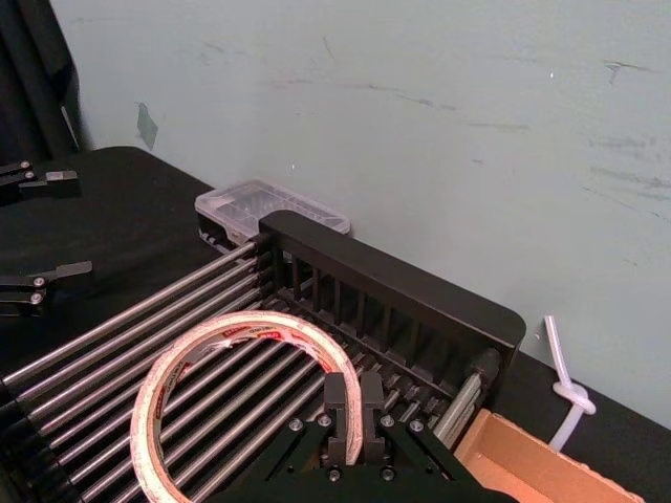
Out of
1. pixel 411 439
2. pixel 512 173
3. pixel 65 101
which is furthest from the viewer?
pixel 65 101

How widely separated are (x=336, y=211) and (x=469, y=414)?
25.8cm

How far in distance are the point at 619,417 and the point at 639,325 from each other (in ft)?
0.23

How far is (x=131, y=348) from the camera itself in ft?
0.93

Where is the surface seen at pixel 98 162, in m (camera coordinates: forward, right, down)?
(0.662, -0.388, -0.153)

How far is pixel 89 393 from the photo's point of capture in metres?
0.27

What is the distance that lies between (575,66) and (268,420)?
0.972 feet

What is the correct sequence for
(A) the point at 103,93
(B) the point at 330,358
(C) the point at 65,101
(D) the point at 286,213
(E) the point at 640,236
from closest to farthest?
(B) the point at 330,358 → (E) the point at 640,236 → (D) the point at 286,213 → (A) the point at 103,93 → (C) the point at 65,101

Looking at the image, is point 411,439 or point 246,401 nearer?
point 411,439

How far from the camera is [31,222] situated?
0.51 m

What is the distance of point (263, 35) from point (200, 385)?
0.33 m

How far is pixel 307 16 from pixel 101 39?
18.48 inches

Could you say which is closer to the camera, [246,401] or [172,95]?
[246,401]

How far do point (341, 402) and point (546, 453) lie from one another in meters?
0.15

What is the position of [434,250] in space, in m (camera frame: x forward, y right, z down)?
(0.372, 0.087, -0.006)

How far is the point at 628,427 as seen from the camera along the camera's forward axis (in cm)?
28.4

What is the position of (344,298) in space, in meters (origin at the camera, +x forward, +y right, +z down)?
(0.352, 0.005, 0.034)

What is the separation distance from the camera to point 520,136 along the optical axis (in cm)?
27.9

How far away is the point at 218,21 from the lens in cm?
44.1

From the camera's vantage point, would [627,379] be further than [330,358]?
Yes

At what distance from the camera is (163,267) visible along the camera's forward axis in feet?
1.41

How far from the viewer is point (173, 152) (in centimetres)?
64.4

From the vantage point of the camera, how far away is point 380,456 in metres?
0.15
